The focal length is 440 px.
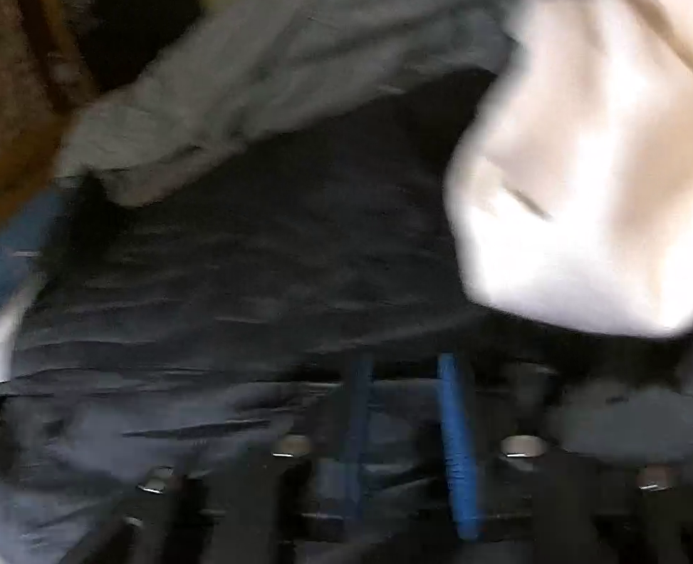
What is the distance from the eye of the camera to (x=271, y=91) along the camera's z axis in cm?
69.0

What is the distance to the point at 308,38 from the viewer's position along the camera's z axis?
0.61 m

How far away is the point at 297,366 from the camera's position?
0.21 metres

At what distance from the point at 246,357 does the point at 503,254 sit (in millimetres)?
163

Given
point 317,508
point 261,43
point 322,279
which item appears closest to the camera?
point 317,508

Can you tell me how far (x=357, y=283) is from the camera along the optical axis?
0.25 meters

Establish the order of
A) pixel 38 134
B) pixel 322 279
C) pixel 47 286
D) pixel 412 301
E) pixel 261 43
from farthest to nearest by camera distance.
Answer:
pixel 38 134
pixel 261 43
pixel 47 286
pixel 322 279
pixel 412 301

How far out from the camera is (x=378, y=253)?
0.856ft

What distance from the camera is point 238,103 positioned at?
0.72 m

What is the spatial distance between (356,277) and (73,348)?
27.6 cm

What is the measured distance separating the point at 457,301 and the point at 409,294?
28mm

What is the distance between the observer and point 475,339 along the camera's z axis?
0.18 meters

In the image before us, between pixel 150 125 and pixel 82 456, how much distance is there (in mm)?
800

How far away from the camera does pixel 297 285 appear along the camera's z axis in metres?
0.27

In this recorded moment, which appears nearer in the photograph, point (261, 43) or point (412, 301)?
point (412, 301)

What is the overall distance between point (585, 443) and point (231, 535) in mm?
90

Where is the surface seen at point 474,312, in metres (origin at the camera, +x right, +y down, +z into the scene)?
(0.058, 0.014, 0.192)

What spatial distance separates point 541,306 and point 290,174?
36.6cm

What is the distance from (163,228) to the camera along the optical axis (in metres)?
0.44

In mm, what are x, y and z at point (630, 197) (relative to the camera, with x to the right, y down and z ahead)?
(55, -16, 71)

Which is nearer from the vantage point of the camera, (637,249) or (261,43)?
(637,249)

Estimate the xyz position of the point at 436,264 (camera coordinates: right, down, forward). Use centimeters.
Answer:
(4.7, -0.9, 22.8)

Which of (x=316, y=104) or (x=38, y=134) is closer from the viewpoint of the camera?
(x=316, y=104)
